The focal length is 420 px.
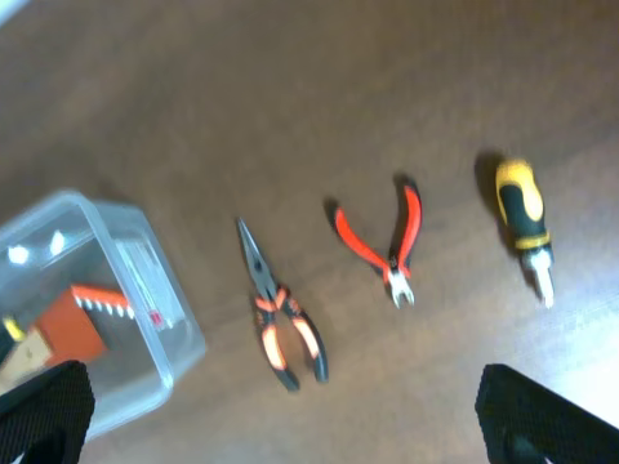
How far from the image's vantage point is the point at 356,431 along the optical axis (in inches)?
15.34

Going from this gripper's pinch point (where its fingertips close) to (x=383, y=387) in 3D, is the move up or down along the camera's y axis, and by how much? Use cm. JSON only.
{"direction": "down", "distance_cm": 10.6}

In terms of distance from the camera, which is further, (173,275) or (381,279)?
(173,275)

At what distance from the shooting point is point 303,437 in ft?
1.31

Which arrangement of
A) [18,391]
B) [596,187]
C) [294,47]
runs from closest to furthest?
[18,391], [596,187], [294,47]

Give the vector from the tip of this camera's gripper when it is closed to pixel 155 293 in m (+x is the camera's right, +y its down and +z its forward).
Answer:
(-0.126, 0.018, 0.257)

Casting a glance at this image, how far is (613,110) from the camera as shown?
342 mm

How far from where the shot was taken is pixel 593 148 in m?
0.35

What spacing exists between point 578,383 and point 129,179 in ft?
1.47

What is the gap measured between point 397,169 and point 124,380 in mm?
349

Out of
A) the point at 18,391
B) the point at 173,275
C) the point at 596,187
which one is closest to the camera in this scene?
the point at 18,391

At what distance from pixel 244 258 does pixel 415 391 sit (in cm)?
19.7

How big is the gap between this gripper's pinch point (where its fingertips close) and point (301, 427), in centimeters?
34.0

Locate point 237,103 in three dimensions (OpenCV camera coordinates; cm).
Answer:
(-6.9, -12.2, 39.5)

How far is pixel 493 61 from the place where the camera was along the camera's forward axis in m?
0.35

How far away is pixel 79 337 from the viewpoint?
428 millimetres

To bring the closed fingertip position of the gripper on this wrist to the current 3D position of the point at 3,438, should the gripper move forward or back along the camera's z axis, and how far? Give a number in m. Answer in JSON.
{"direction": "back", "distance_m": 0.031}

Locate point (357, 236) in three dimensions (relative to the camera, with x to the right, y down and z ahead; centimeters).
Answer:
(4.3, 0.4, 38.0)

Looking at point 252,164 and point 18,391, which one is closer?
point 18,391

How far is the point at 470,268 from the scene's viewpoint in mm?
366

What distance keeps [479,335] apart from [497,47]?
0.798 feet

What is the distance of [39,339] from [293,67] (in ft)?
1.26

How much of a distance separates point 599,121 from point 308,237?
0.25 meters

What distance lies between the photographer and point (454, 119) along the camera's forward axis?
0.36m

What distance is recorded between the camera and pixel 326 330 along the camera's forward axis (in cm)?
39.0

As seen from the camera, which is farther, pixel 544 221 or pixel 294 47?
pixel 294 47

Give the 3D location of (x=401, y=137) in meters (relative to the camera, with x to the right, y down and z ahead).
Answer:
(0.080, -0.083, 0.371)
